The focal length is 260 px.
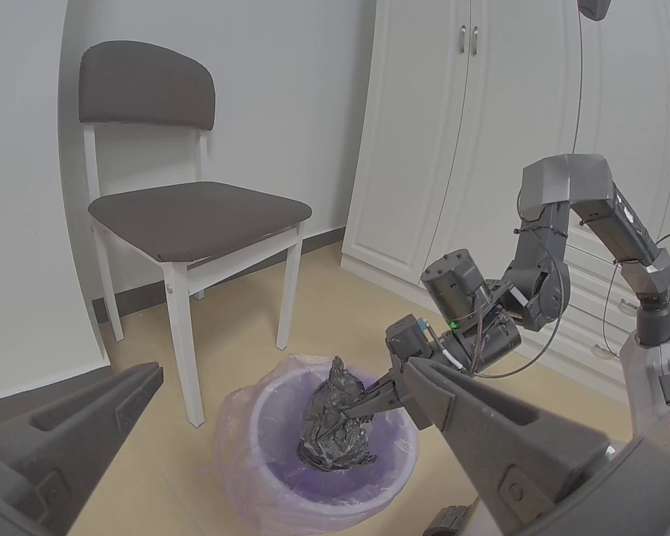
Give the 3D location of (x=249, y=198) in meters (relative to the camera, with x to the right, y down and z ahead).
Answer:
(-0.189, -0.154, 0.545)

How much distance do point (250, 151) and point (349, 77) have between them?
722mm

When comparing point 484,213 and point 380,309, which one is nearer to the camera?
point 484,213

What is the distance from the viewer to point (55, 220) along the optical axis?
10.34 inches

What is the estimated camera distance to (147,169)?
0.57 metres

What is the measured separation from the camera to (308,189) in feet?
4.00

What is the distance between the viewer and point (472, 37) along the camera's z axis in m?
0.68

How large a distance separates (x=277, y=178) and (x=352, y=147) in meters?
0.59

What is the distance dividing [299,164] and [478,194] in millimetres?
736

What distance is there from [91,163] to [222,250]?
15.92 inches

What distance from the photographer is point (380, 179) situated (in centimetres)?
107.7

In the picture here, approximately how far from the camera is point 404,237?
1.09 meters

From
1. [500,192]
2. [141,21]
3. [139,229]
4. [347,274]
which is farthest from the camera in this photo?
[347,274]

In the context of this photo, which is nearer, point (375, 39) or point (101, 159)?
point (101, 159)

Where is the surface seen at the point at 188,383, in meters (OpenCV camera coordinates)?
(-0.252, 0.217, 0.402)

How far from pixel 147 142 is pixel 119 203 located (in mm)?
297

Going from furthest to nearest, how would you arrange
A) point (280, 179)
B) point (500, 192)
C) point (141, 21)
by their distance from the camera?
point (280, 179), point (500, 192), point (141, 21)

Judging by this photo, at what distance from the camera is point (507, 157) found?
30.99 inches

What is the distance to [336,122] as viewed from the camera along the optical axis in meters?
1.19

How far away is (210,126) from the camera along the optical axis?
0.63 metres

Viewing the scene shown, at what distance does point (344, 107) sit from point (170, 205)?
1110 mm

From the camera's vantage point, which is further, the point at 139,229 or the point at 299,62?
the point at 299,62

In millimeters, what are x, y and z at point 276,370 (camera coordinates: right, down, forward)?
(-90, 169, 406)
